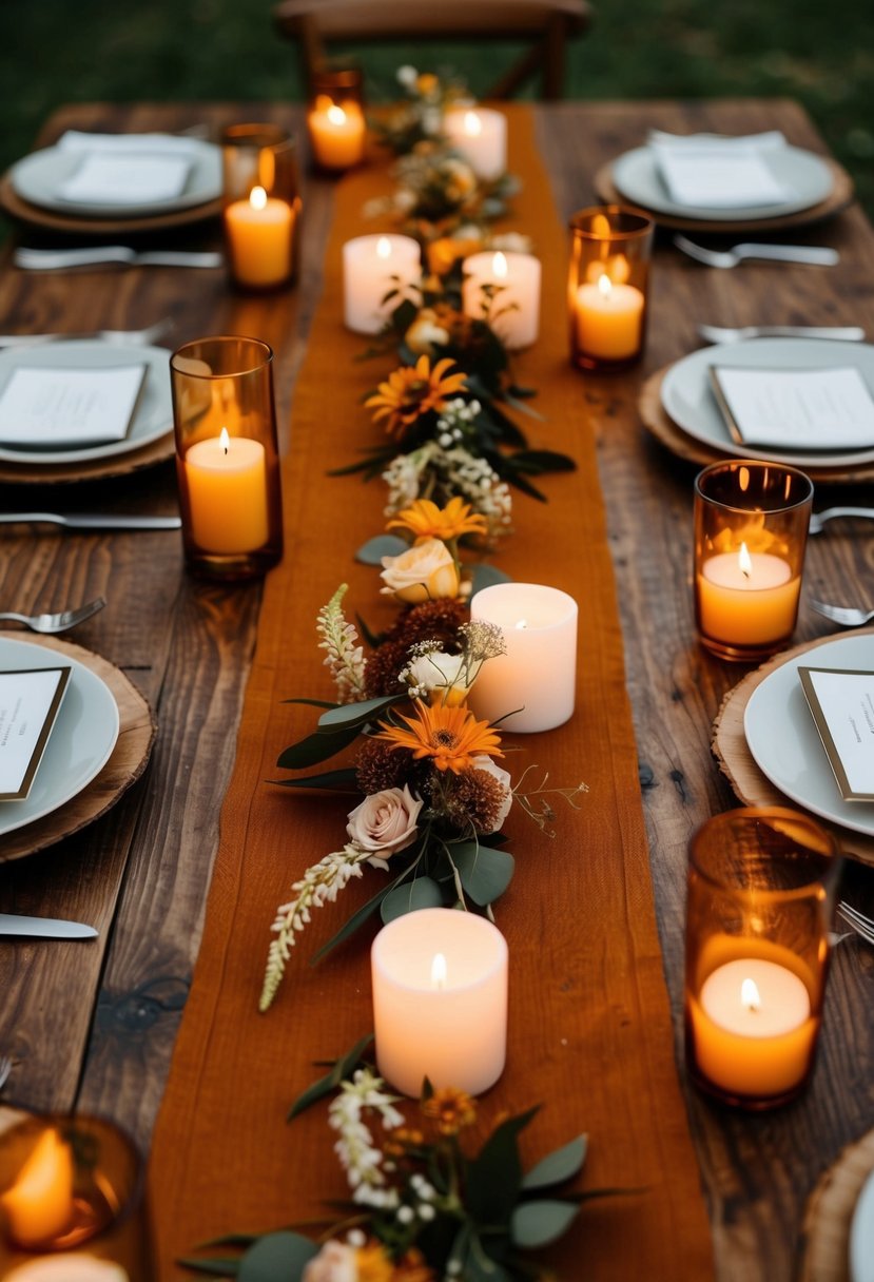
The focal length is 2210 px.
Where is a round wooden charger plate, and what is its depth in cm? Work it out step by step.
Position in the image: (729, 224)
Edge pixels: (600, 197), (849, 202)
Size in pixels = √((849 - 600)² + (202 - 197)²) = 249 px
Real size ≈ 26.9 cm
Depth = focal length · real size / size in pixels = 2210 · 26.9 / 249 = 238.8 cm
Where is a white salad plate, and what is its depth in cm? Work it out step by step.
Position in the image: (778, 161)
Edge pixels: (614, 185), (832, 185)
Size in pixels = 832 - 614 = 218 px
Real size ≈ 24.1 cm
Depth = focal length · real size / size in pixels = 2210 · 24.1 / 218 = 244.3 cm
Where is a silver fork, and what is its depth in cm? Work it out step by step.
Position in the image: (111, 255)
Edge pixels: (13, 258), (220, 258)
Size in pixels = 220 - 13 = 207 px
Real size ≈ 22.0 cm
Depth = focal length · real size / size in pixels = 2210 · 22.0 / 207 = 234.9 cm
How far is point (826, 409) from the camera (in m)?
1.92
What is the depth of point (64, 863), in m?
1.50
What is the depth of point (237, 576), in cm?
177.8
